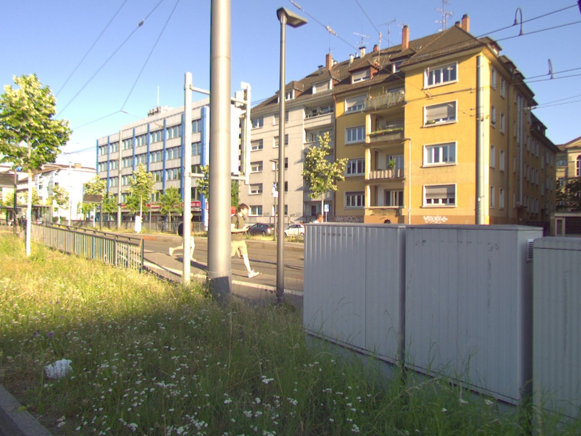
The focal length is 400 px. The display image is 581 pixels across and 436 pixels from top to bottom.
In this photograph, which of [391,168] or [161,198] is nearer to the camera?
[391,168]

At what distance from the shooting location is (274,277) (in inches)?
386

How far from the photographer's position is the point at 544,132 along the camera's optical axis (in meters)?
55.7

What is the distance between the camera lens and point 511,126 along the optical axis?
126ft

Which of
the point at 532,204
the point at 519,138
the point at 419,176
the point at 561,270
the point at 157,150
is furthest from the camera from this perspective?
the point at 157,150

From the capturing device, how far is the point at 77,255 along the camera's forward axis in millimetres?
10907

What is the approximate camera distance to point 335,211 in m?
43.2

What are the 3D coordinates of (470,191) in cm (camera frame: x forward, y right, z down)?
(3197, 1413, -203)

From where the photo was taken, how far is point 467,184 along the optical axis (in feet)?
106

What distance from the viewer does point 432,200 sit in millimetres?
34112

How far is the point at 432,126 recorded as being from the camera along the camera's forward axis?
111ft

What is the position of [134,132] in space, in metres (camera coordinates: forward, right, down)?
(71.08, -28.44, -15.04)

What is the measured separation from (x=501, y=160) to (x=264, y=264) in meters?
32.2

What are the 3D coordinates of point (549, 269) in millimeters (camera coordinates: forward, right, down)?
(2371, 1490, 289)

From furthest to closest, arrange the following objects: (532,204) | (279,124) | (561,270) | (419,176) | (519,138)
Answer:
(532,204), (519,138), (419,176), (279,124), (561,270)

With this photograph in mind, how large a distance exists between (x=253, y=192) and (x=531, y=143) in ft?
109

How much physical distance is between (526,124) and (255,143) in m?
30.7

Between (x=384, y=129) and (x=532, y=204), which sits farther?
(x=532, y=204)

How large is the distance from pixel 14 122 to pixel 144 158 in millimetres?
61784

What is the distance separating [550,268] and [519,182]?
45198 millimetres

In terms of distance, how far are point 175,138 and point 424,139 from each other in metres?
41.7

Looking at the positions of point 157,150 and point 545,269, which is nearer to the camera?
point 545,269

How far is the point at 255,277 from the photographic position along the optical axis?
32.2 ft
